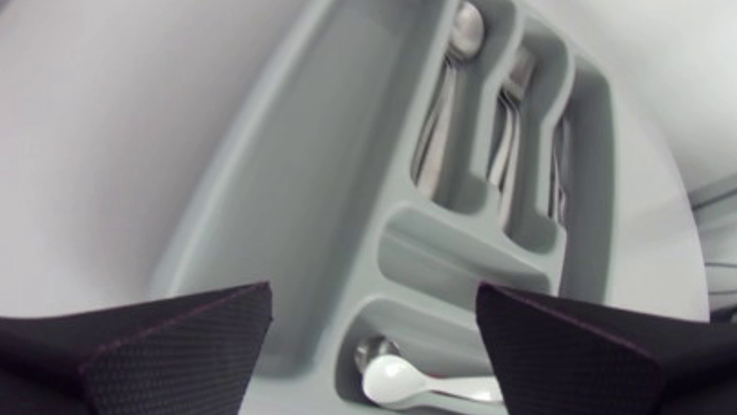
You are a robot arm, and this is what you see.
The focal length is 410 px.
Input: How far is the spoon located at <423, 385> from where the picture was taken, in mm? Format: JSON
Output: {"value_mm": 221}
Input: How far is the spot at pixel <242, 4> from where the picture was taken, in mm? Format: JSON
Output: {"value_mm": 266}
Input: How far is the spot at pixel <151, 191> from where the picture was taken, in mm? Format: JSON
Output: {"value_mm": 205}
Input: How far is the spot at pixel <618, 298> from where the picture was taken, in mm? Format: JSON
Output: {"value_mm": 346}
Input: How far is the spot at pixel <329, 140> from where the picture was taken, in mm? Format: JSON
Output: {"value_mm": 259}
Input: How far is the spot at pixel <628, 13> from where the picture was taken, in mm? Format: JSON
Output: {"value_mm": 513}
